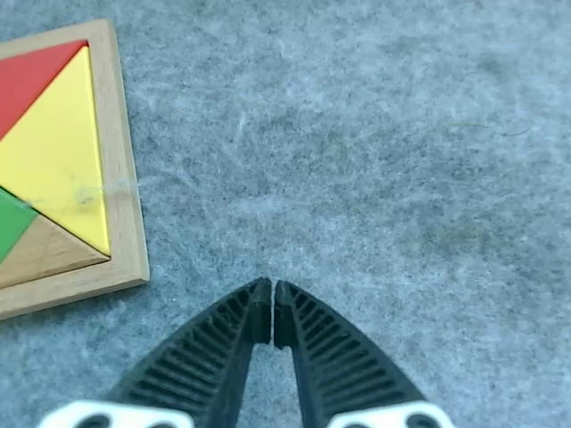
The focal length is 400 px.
- further back: the surface at (x=376, y=259) or the surface at (x=102, y=63): The surface at (x=102, y=63)
- point-to-point distance the surface at (x=533, y=190)–the surface at (x=376, y=259): 0.064 metres
- distance camera to the surface at (x=533, y=190): 0.150 metres
- farther object (the surface at (x=54, y=25) | the surface at (x=523, y=289)): The surface at (x=54, y=25)
- the surface at (x=435, y=208) camera distance: 0.151 metres
- the surface at (x=263, y=259) depth: 0.151 metres
